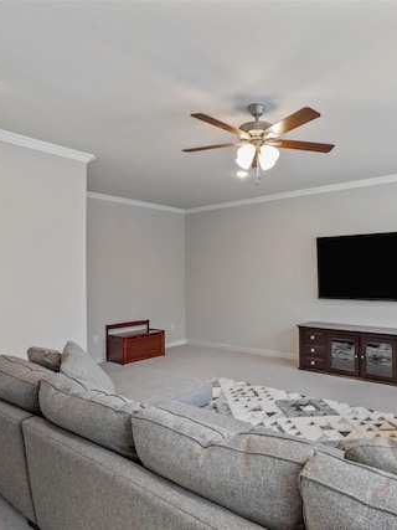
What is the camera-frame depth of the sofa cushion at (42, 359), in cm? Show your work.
Opposite edges: (26, 351), (61, 362)
Actual size across the line of sight ≈ 24.1 cm
Size in the image = √((61 − 26)² + (362 − 351)²) = 37 px
Focal length ≈ 380 px
Distance = focal length × actual size ÷ size in the image = 380 × 24.1 ÷ 37 = 247.5 cm
